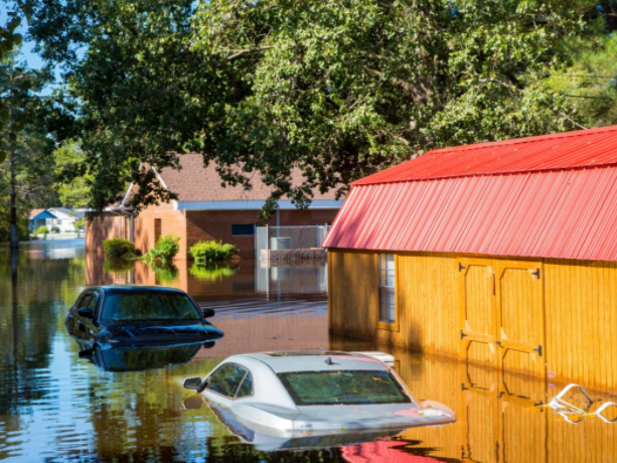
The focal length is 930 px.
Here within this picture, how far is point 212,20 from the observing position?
30.2 metres

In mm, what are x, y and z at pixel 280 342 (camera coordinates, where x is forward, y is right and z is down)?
(20368, -617, 2434)

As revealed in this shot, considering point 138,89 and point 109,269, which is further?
point 109,269

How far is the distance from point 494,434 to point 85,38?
82.8 ft

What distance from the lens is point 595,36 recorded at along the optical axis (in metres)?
27.1

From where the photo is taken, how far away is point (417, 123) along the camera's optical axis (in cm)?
2943

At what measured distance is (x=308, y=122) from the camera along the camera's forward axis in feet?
96.6

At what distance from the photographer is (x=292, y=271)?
46.0 meters

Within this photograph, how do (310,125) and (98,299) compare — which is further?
(310,125)

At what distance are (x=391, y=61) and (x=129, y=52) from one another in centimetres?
884

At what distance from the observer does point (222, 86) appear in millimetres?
33007

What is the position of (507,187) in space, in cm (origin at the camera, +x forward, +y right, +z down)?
(1730, 372, -82)

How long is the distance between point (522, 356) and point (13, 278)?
108 ft

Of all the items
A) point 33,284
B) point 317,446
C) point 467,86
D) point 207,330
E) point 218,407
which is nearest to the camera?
point 317,446

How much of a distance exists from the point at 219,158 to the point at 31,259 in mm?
36278

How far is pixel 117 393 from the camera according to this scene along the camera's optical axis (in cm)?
1480

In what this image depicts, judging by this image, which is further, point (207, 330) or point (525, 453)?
point (207, 330)

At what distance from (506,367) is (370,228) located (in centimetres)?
563

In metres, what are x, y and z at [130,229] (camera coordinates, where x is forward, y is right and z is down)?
(64.71, -12.36, -0.10)

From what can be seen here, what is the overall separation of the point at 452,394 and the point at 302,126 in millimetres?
16009

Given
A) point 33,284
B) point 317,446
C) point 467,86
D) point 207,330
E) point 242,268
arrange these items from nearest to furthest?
point 317,446
point 207,330
point 467,86
point 33,284
point 242,268

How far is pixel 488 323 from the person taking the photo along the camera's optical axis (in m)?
17.2

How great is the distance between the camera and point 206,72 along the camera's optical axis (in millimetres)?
31809
